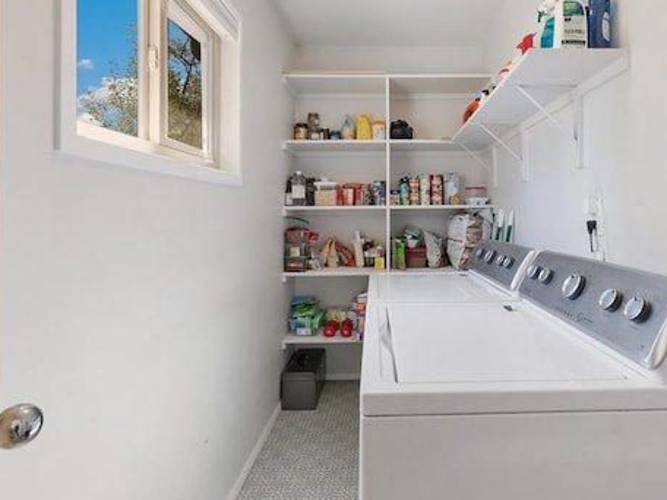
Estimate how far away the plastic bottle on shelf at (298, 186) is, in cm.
273.6
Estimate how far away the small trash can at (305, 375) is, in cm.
251.8
